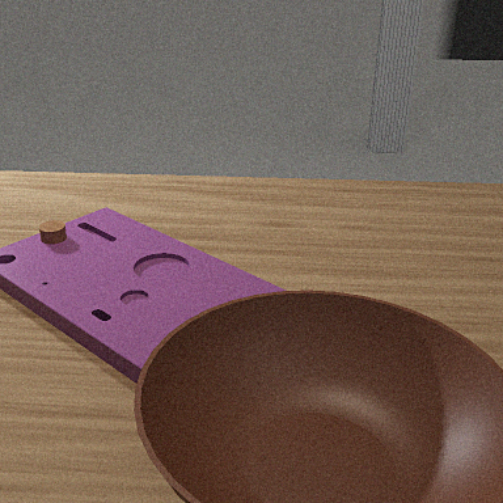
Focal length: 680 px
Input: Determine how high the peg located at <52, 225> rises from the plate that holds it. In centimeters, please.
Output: 1.1 cm
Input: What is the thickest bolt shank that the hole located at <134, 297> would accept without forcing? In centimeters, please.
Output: 2.0 cm
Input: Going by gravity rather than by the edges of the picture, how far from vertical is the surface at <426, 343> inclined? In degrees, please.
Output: 28 deg
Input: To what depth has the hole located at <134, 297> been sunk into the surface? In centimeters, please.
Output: 0.3 cm
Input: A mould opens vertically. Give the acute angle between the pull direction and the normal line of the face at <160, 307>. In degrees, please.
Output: 0 deg
